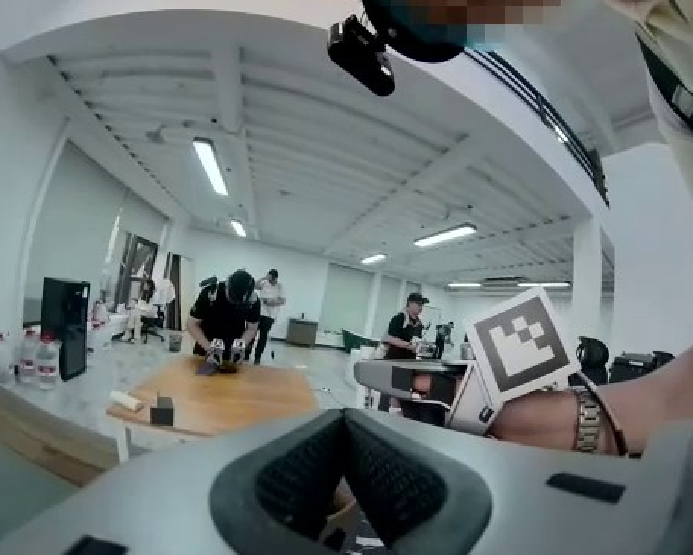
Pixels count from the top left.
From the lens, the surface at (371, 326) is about 593 cm away.
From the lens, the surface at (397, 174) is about 265 cm away.
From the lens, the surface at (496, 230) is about 342 cm away.
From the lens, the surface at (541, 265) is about 410 cm away.
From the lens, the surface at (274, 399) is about 126 cm away.
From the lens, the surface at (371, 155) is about 241 cm away.
